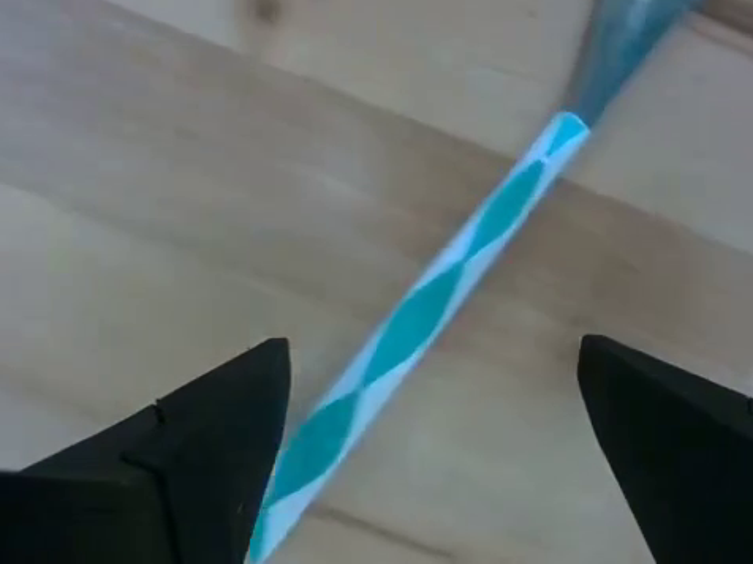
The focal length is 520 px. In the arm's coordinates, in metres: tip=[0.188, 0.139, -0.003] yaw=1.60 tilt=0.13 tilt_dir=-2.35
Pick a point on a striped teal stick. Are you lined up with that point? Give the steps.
Striped teal stick: at (418, 326)
Where the gripper would land: (447, 345)
Error right in the picture ≈ -0.006 m
Error up in the picture ≈ 0.005 m
Picture right, in the arm's axes = (cos(yaw), sin(yaw)) = (cos(1.60), sin(1.60)) = (-0.029, 1.000)
Picture up, in the arm's axes = (-sin(yaw), cos(yaw)) = (-1.000, -0.029)
Move = error right × picture right + error up × picture up = -0.006 × (-0.029, 1.000) + 0.005 × (-1.000, -0.029) = (-0.005, -0.006) m
Target = tip + move = (0.188, 0.139) + (-0.005, -0.006) = (0.183, 0.133) m
Length of the move = √((-0.005)² + (-0.006)²) = 0.008 m
Lined up (within 0.02 m)? 0.008 < 0.02, so yes
